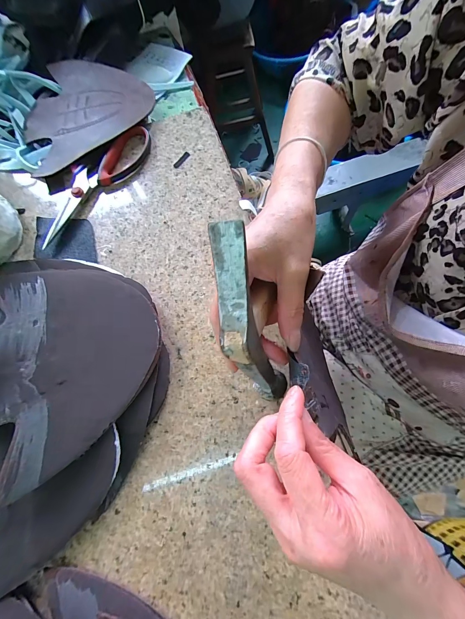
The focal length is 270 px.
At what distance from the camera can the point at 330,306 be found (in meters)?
0.41

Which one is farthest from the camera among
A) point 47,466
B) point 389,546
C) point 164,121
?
point 164,121

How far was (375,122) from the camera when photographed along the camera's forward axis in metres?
0.26

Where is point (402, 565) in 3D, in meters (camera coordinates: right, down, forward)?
(0.082, 0.124, 0.130)

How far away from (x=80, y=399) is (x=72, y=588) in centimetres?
14.2

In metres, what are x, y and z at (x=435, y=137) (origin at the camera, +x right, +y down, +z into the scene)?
(0.153, -0.129, 0.201)

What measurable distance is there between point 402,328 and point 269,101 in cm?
146.5

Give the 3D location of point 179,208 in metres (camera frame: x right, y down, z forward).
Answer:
(-0.062, -0.117, 0.312)

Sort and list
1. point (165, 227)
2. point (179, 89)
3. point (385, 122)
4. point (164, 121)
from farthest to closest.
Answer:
point (179, 89)
point (164, 121)
point (165, 227)
point (385, 122)

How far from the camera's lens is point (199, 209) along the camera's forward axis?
30.9cm

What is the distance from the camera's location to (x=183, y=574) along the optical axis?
211mm

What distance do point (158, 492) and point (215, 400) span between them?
0.291 feet

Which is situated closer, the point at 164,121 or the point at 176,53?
the point at 164,121

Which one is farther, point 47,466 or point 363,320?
point 363,320

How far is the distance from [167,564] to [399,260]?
33.0 centimetres

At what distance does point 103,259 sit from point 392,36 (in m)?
0.32

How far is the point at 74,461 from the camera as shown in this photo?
21.3cm

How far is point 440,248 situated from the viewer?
0.21 m

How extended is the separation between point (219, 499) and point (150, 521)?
2.36 inches

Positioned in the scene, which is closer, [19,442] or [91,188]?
[19,442]

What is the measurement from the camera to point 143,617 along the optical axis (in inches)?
7.87

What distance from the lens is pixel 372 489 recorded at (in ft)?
0.49

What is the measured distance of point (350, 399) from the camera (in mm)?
342
